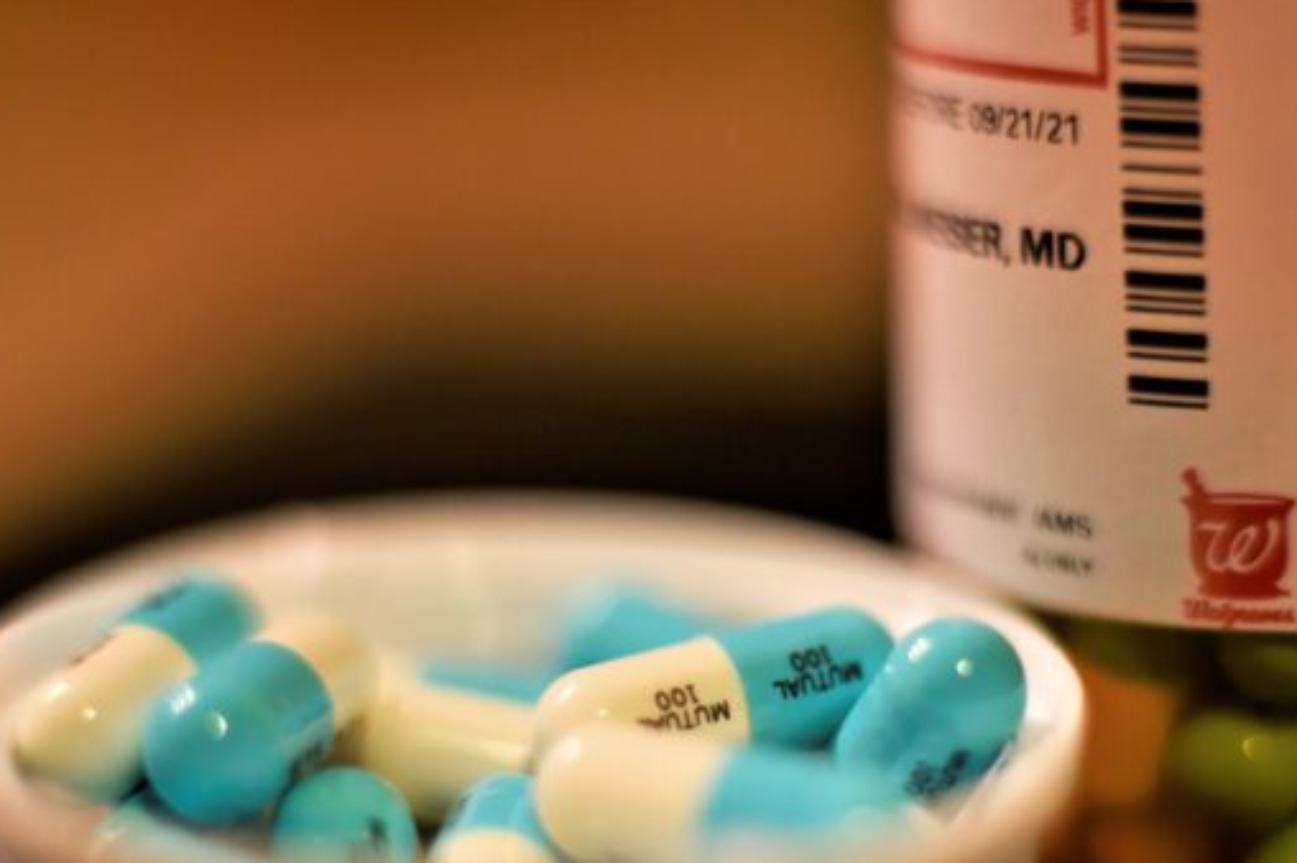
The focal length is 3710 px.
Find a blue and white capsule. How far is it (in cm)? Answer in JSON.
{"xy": [705, 802], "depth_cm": 15.4}
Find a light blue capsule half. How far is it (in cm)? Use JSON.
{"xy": [797, 805], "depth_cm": 15.3}
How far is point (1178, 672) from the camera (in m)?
0.17
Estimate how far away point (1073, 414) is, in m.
0.17
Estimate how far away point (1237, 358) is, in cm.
16.7
